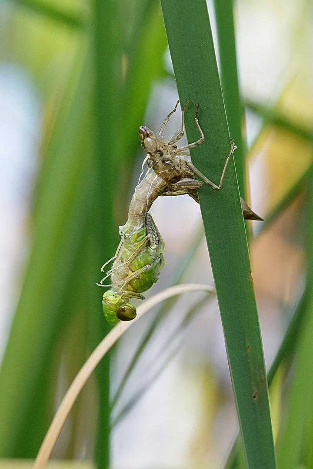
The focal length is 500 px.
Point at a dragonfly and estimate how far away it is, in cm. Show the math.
Location: (141, 225)
Edges: (110, 322), (198, 107)
Size in pixels = sqrt((198 - 110)**2 + (322 - 107)**2) = 232 px
Physical size ~ 7.1 cm
Distance from the camera = focal length * physical size / size in pixels = 500 * 7.1 / 232 = 15.3 cm
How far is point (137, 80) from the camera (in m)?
0.17
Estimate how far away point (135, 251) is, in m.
0.15
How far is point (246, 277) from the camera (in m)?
0.11
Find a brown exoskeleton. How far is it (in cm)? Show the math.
Location: (178, 163)
Edges: (139, 127), (262, 219)
Size in pixels = sqrt((262 - 139)**2 + (219 - 127)**2) = 154 px
Physical size ~ 4.4 cm
Distance from the camera = focal length * physical size / size in pixels = 500 * 4.4 / 154 = 14.3 cm
